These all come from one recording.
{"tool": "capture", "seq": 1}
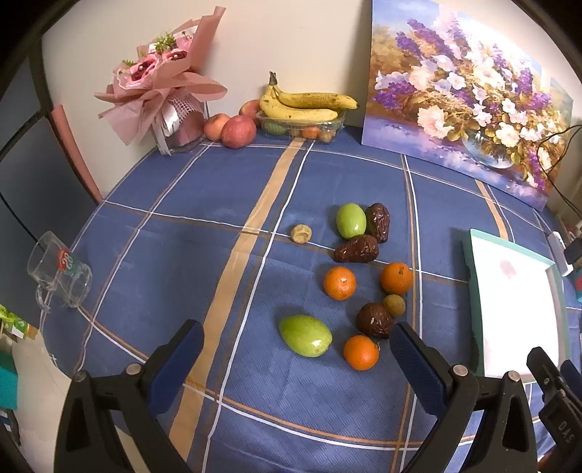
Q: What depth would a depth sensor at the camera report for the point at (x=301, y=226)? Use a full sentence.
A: From the viewpoint of this photo, the point at (x=301, y=226) is 28.4 cm away.
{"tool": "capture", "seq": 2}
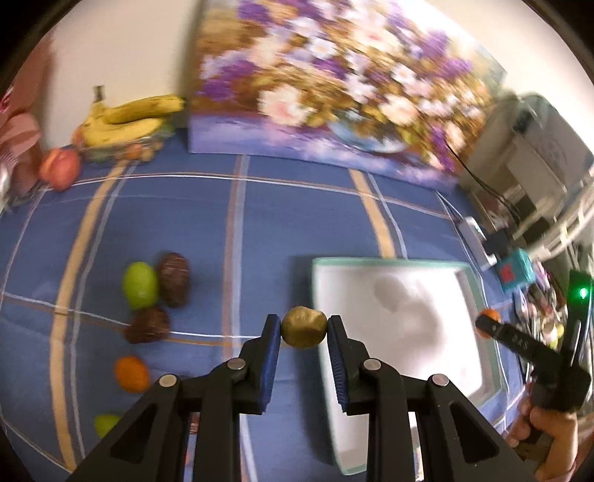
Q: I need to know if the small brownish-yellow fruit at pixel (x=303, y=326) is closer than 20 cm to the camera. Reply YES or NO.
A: YES
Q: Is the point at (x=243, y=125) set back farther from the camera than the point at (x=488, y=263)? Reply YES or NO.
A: NO
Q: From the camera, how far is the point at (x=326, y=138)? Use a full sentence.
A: The z-distance from the camera to the point at (x=326, y=138) is 35.6 cm.
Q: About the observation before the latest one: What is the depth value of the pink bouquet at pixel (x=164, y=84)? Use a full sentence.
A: The estimated depth of the pink bouquet at pixel (x=164, y=84) from the camera is 24.3 cm.
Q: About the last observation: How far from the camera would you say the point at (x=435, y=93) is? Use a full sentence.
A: The picture puts the point at (x=435, y=93) at a depth of 28.6 cm.
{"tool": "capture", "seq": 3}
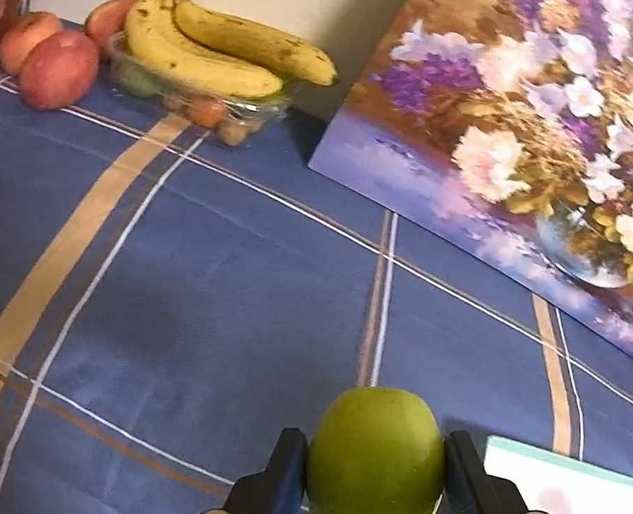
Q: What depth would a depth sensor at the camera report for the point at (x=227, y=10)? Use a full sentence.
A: Relative to the camera, the point at (x=227, y=10) sits at a depth of 39.6 cm.
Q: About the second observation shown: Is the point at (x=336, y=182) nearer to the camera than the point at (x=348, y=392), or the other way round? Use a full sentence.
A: Of the point at (x=348, y=392) and the point at (x=336, y=182), nearest the camera position is the point at (x=348, y=392).
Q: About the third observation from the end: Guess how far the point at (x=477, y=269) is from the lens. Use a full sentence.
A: The estimated depth of the point at (x=477, y=269) from the camera is 25.5 cm.
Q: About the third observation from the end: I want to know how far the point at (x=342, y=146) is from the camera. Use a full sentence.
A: The point at (x=342, y=146) is at a depth of 42.4 cm.
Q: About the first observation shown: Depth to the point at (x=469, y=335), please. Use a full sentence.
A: The range from the camera to the point at (x=469, y=335) is 20.8 cm.
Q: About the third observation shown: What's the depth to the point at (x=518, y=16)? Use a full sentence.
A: The estimated depth of the point at (x=518, y=16) from the camera is 30.7 cm.
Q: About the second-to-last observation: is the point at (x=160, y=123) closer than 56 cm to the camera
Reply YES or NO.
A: YES
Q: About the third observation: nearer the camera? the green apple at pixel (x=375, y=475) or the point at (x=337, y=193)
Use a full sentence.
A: When the green apple at pixel (x=375, y=475) and the point at (x=337, y=193) are compared by distance to the camera, the closer is the green apple at pixel (x=375, y=475).
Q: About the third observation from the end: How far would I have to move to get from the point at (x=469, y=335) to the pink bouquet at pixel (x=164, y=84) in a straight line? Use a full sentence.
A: distance from the point at (x=469, y=335) to the pink bouquet at pixel (x=164, y=84) is roughly 59.1 cm
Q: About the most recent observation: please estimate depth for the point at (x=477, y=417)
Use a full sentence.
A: By my estimate, the point at (x=477, y=417) is 30.8 cm from the camera.
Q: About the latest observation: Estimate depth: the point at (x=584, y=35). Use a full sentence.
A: The picture puts the point at (x=584, y=35) at a depth of 30.0 cm.
